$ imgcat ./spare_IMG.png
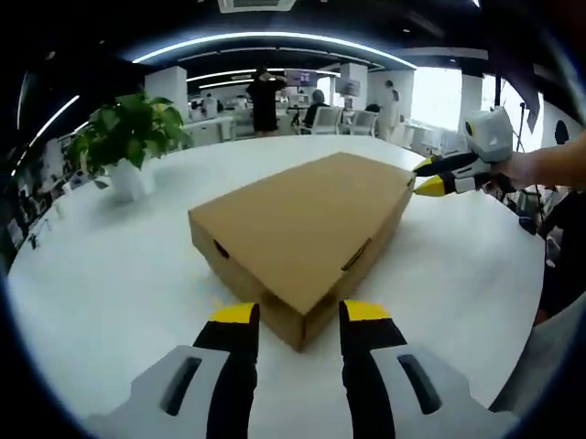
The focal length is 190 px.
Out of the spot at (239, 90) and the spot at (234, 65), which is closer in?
the spot at (234, 65)

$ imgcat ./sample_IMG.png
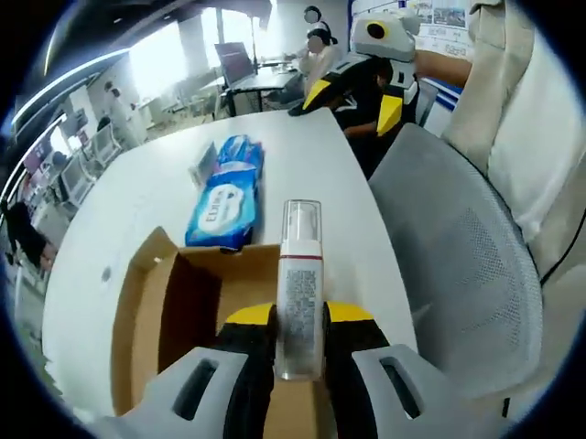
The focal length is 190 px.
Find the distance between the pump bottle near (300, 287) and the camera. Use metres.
roughly 0.11 m

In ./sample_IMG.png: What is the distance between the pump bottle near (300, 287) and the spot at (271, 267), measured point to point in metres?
roughly 0.13 m

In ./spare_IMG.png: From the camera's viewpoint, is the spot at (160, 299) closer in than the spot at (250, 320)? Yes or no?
no

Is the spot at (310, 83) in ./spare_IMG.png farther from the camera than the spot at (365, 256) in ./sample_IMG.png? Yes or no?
yes

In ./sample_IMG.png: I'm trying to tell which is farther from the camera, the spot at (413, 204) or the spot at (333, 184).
the spot at (333, 184)

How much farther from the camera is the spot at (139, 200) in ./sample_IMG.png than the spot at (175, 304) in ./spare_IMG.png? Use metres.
0.23 m

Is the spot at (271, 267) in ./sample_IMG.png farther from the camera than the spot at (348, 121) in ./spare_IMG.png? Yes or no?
no

